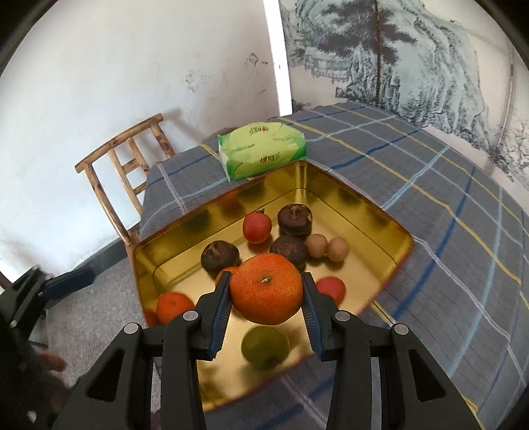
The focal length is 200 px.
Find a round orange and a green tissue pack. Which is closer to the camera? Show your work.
Round orange: at (265, 285), depth ≈ 9.5 cm
Green tissue pack: at (256, 148), depth ≈ 28.9 cm
Depths: 9.5 < 28.9
Answer: round orange
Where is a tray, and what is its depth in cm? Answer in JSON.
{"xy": [166, 259], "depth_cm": 22.3}
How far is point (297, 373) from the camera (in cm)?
13.7
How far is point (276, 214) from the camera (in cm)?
25.9
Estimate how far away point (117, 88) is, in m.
0.537
